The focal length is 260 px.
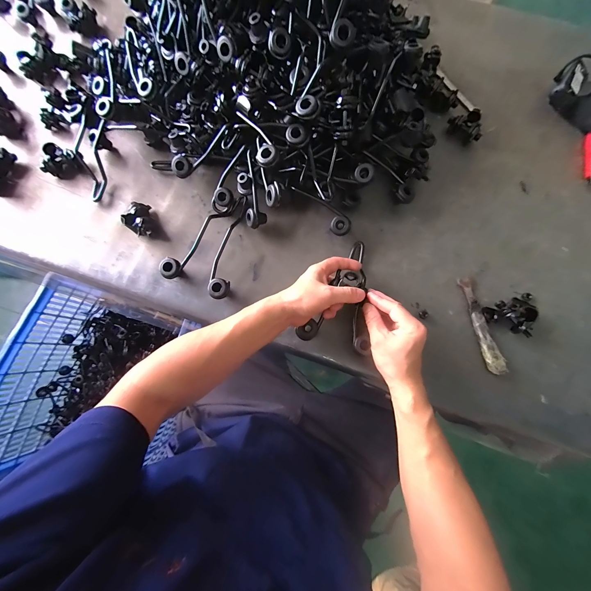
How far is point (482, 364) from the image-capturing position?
424 mm

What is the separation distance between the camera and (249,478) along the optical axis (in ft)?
1.07

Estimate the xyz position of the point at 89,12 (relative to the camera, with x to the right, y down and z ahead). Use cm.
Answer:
(-45.4, -62.3, 56.7)

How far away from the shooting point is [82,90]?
507 mm

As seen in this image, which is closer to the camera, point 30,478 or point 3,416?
point 30,478

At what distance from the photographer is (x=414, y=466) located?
1.047ft

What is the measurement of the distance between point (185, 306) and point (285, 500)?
313 millimetres

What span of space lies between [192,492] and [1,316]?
1573 mm

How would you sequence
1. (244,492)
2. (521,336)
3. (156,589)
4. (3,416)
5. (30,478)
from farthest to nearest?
(3,416), (521,336), (244,492), (30,478), (156,589)

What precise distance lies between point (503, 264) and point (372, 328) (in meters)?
0.30

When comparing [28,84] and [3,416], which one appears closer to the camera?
[28,84]

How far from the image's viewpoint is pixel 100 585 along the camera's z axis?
6.58 inches

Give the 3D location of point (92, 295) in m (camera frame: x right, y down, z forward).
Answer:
(-0.748, -0.001, 0.945)

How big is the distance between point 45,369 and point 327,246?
1054 mm

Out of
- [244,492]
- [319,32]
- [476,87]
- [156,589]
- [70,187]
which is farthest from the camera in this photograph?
[476,87]

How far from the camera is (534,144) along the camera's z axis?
1.739 ft

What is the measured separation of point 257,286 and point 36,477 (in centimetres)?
32.6

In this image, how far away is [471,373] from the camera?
0.44 meters

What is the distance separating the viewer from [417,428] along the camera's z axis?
318mm

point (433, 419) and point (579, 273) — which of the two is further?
point (579, 273)

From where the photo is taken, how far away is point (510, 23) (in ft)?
1.99

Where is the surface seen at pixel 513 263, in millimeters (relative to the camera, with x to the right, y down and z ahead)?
(393, -58, 463)

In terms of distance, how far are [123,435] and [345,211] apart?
0.46 m
